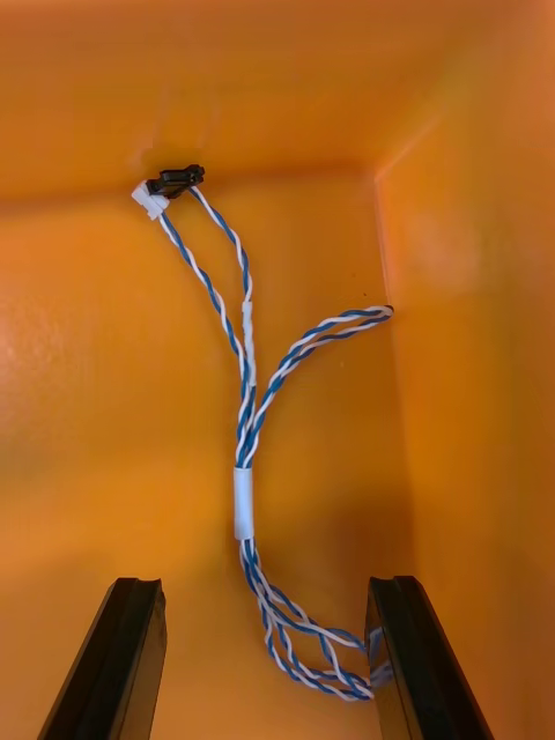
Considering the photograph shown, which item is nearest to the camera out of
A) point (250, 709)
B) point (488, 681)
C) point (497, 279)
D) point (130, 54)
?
point (130, 54)

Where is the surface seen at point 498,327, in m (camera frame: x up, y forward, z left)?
(0.009, 0.094, -0.048)

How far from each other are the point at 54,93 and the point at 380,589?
11.1 cm

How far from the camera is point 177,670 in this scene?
13.3cm

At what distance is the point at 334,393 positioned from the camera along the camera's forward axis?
0.436ft

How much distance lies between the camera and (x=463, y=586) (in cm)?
12.0

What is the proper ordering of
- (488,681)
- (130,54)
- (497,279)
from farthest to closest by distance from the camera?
1. (488,681)
2. (497,279)
3. (130,54)

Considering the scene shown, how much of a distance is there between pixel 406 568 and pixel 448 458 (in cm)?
4.4

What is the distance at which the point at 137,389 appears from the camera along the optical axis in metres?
0.12

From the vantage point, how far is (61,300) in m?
0.12

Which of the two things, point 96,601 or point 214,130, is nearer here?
point 214,130

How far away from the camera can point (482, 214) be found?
0.09 meters

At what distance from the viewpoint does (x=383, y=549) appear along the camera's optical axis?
0.14 m

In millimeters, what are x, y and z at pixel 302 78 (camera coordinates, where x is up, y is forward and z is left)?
(54, 84, -6)

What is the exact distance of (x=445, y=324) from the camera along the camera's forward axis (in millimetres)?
111

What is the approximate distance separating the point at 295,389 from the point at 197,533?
0.05m

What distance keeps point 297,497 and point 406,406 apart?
0.137 feet

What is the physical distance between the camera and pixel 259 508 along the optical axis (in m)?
0.13

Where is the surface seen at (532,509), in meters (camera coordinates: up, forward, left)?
(-0.029, 0.093, -0.054)

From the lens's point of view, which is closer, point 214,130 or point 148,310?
point 214,130

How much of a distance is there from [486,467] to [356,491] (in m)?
0.04

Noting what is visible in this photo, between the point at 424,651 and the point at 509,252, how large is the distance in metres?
0.07

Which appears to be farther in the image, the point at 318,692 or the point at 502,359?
the point at 318,692
